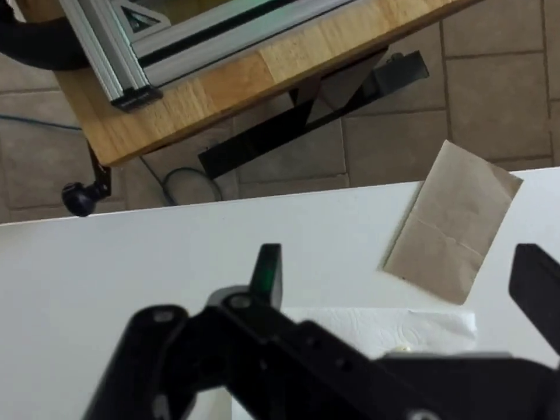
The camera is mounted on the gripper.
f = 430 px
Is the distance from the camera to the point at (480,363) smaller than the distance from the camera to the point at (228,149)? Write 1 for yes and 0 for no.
1
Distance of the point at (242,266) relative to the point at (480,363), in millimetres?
401 millimetres.
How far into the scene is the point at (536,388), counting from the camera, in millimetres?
81 millimetres.
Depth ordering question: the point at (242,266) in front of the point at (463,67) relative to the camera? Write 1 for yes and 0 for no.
1
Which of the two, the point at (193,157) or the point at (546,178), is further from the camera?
The point at (193,157).
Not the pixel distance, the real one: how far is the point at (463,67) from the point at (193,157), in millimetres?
822 millimetres.
